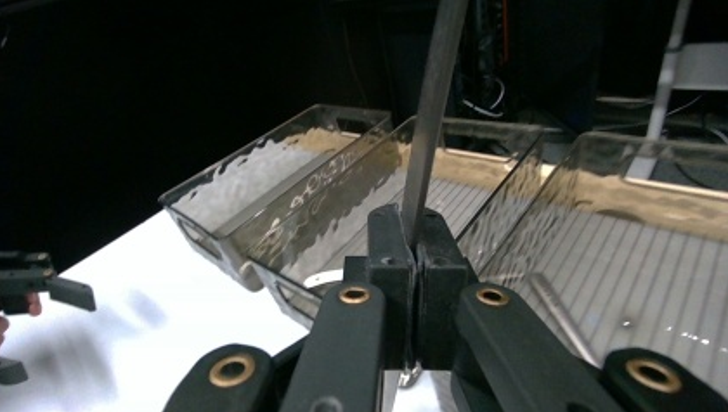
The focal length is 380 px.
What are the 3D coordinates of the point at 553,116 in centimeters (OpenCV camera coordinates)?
(83.3, -39.2, 164.6)

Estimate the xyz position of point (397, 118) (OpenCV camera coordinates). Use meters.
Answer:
(0.141, -0.365, 1.572)

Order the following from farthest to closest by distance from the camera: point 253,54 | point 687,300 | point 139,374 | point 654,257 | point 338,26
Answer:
point 338,26 → point 253,54 → point 139,374 → point 654,257 → point 687,300

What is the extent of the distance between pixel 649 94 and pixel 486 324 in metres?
2.19

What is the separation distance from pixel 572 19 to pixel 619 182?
1.31 metres

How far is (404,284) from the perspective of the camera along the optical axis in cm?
7.7

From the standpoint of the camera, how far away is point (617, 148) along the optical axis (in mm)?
321

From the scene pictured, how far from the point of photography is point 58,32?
71.5 cm

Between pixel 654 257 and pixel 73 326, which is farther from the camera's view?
pixel 73 326

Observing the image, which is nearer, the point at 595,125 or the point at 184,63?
the point at 184,63

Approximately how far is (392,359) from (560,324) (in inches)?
9.56

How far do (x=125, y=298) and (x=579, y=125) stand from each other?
1.61 metres

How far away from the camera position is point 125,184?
85.1cm

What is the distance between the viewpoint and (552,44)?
149.5cm

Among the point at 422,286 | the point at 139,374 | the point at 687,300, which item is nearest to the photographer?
the point at 422,286

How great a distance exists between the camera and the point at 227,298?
389 mm

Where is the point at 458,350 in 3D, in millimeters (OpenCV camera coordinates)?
(19, 29, 75)

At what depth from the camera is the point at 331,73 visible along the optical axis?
137.2 centimetres

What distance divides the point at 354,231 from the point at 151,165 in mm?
697

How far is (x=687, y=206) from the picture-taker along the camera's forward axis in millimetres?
310

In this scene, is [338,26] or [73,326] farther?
[338,26]

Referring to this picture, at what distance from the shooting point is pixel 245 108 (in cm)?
111.8

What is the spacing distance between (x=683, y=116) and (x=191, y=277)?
1954mm
